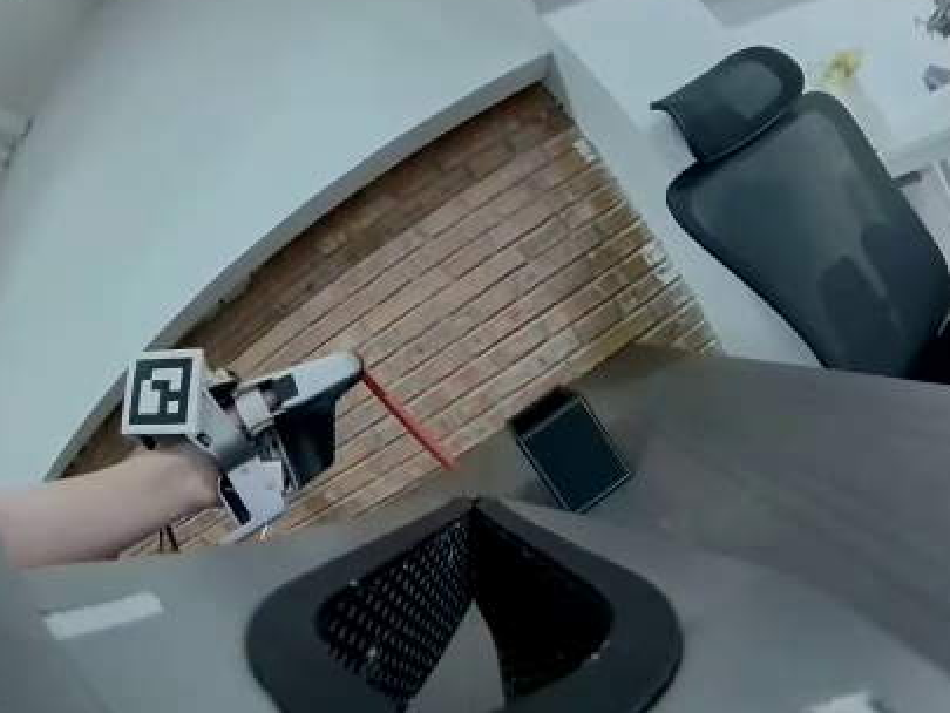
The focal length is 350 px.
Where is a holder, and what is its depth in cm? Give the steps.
Pixel: (571, 451)
Endpoints: (535, 473), (602, 426)
Apparent size = √((602 - 535)² + (473 - 426)²) = 82 px
True size ≈ 9.0 cm
Depth = focal length · true size / apparent size = 350 · 9.0 / 82 = 38.4 cm
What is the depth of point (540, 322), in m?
0.822
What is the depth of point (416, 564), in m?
0.079
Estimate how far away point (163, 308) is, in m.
0.707
